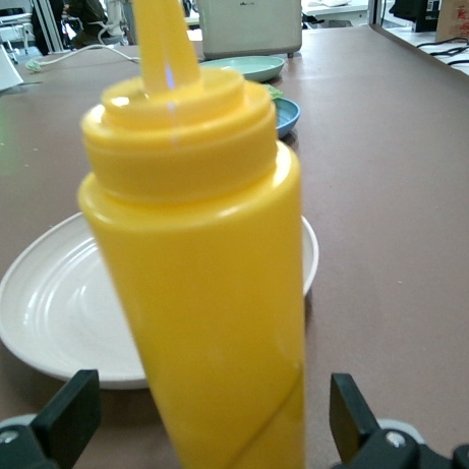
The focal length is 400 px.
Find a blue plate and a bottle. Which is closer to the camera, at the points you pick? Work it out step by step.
Blue plate: pixel (284, 104), depth: about 52.8 cm
Bottle: pixel (191, 192), depth: about 6.6 cm
Depths: 6.6 < 52.8
Closer: bottle
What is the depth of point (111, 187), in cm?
7.0
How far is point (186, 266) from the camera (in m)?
0.07
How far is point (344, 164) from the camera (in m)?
0.41
